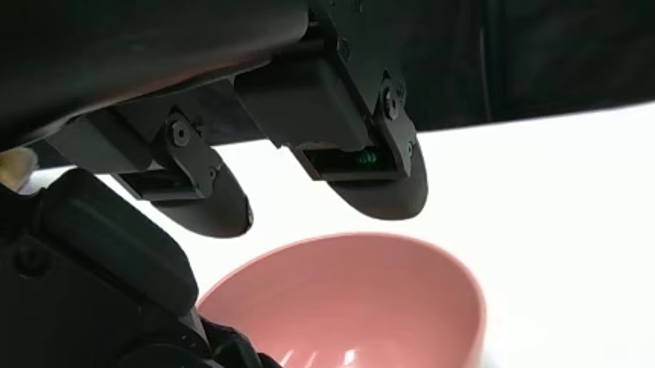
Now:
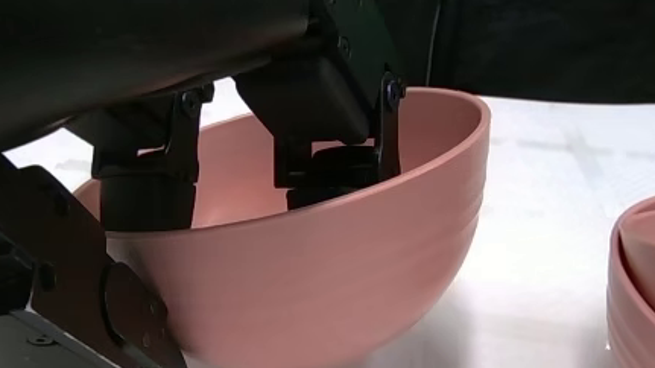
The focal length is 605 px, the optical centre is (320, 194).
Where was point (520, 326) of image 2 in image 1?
[622, 337]
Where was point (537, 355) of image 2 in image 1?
[641, 361]
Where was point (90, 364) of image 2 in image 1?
on the gripper
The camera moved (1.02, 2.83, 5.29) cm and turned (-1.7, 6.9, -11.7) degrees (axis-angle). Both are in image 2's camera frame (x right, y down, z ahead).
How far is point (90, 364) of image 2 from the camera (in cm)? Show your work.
In image 1: it moves with the camera, so can't triangulate
Estimated depth ≈ 9.6 cm
